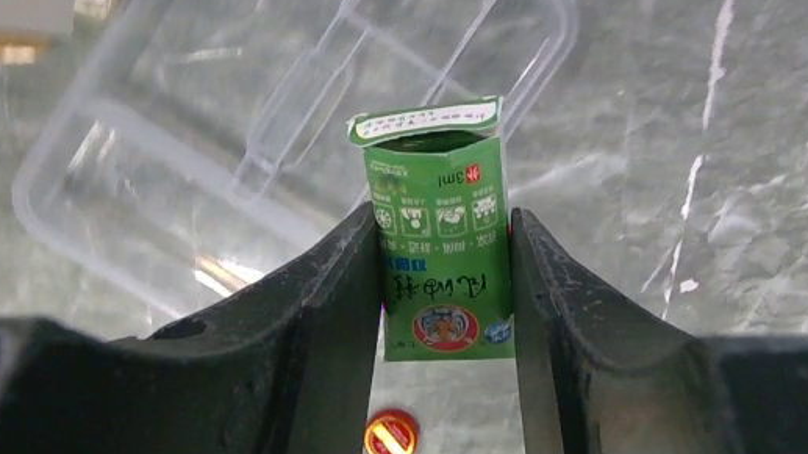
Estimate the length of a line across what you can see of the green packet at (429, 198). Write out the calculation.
Physical span: about 5.8 cm
Edges: (425, 108), (437, 358)
Apparent span = sqrt((437 - 425)^2 + (358 - 108)^2) = 250 px
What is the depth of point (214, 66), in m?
0.266
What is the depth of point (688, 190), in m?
0.288
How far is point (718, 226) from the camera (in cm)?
29.1
